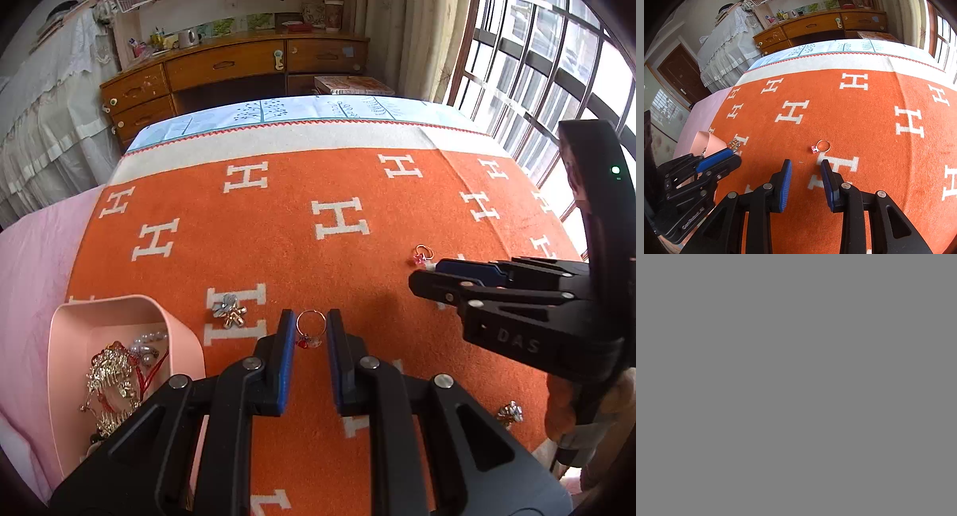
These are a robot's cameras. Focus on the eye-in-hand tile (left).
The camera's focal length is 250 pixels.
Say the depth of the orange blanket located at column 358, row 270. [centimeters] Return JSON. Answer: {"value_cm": 18.5}
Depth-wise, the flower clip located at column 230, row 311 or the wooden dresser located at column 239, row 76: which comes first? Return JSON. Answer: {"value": "flower clip"}
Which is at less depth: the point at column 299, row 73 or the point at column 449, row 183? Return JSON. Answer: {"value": "point at column 449, row 183"}
